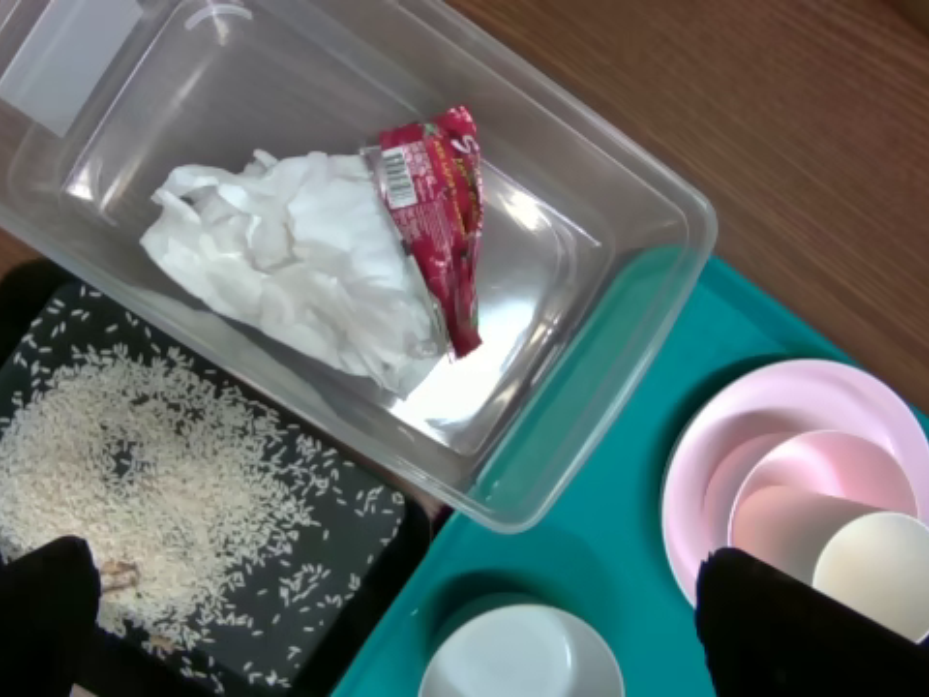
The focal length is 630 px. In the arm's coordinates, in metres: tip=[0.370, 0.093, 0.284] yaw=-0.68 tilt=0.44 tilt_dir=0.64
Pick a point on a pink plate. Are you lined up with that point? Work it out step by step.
Pink plate: pixel (709, 465)
Going straight down, the gripper lands at: (344, 390)
Error right in the image ≈ 0.231 m
Error up in the image ≈ -0.047 m
Image right, in the arm's axes = (cos(yaw), sin(yaw)) = (cos(-0.68), sin(-0.68)) = (0.778, -0.629)
Image up, in the arm's axes = (-sin(yaw), cos(yaw)) = (0.629, 0.778)
Move = error right · image right + error up · image up = 0.231 · (0.778, -0.629) + (-0.047) · (0.629, 0.778) = (0.150, -0.182) m
Goal = tip + move = (0.370, 0.093) + (0.150, -0.182) = (0.520, -0.089) m
Distance to move = √(0.150² + (-0.182)²) = 0.236 m
Lined up (within 0.02 m)? 0.236 ≥ 0.02, so no
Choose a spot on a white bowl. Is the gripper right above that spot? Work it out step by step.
White bowl: pixel (525, 661)
Going straight down, the gripper lands at: (344, 390)
Error right in the image ≈ 0.115 m
Error up in the image ≈ -0.173 m
Image right, in the arm's axes = (cos(yaw), sin(yaw)) = (cos(-0.68), sin(-0.68)) = (0.778, -0.629)
Image up, in the arm's axes = (-sin(yaw), cos(yaw)) = (0.629, 0.778)
Move = error right · image right + error up · image up = 0.115 · (0.778, -0.629) + (-0.173) · (0.629, 0.778) = (-0.019, -0.207) m
Goal = tip + move = (0.370, 0.093) + (-0.019, -0.207) = (0.351, -0.114) m
Distance to move = √((-0.019)² + (-0.207)²) = 0.208 m
Lined up (within 0.02 m)? 0.208 ≥ 0.02, so no
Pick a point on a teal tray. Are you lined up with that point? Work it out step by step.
Teal tray: pixel (593, 523)
Going straight down, the gripper lands at: (344, 390)
Error right in the image ≈ 0.159 m
Error up in the image ≈ -0.086 m
Image right, in the arm's axes = (cos(yaw), sin(yaw)) = (cos(-0.68), sin(-0.68)) = (0.778, -0.629)
Image up, in the arm's axes = (-sin(yaw), cos(yaw)) = (0.629, 0.778)
Move = error right · image right + error up · image up = 0.159 · (0.778, -0.629) + (-0.086) · (0.629, 0.778) = (0.070, -0.167) m
Goal = tip + move = (0.370, 0.093) + (0.070, -0.167) = (0.440, -0.074) m
Distance to move = √(0.070² + (-0.167)²) = 0.181 m
Lined up (within 0.02 m)? 0.181 ≥ 0.02, so no
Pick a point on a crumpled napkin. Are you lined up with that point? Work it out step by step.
Crumpled napkin: pixel (293, 262)
Going straight down, the gripper lands at: (344, 390)
Error right in the image ≈ -0.029 m
Error up in the image ≈ 0.073 m
Image right, in the arm's axes = (cos(yaw), sin(yaw)) = (cos(-0.68), sin(-0.68)) = (0.778, -0.629)
Image up, in the arm's axes = (-sin(yaw), cos(yaw)) = (0.629, 0.778)
Move = error right · image right + error up · image up = -0.029 · (0.778, -0.629) + 0.073 · (0.629, 0.778) = (0.023, 0.075) m
Goal = tip + move = (0.370, 0.093) + (0.023, 0.075) = (0.393, 0.168) m
Distance to move = √(0.023² + 0.075²) = 0.078 m
Lined up (within 0.02 m)? 0.078 ≥ 0.02, so no
